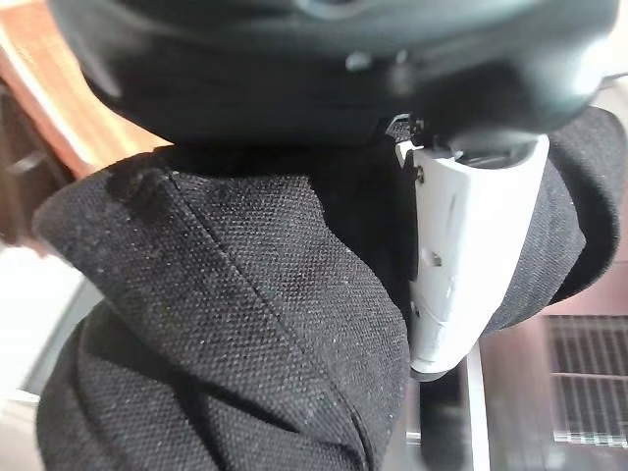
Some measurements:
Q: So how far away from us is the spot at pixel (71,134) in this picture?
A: It's about 39.1 cm away.
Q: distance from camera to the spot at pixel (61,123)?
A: Estimated at 37.5 cm.
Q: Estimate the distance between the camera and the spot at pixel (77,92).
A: I'd estimate 37.1 cm.
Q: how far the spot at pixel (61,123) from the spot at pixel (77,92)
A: Somewhere around 4.1 cm.
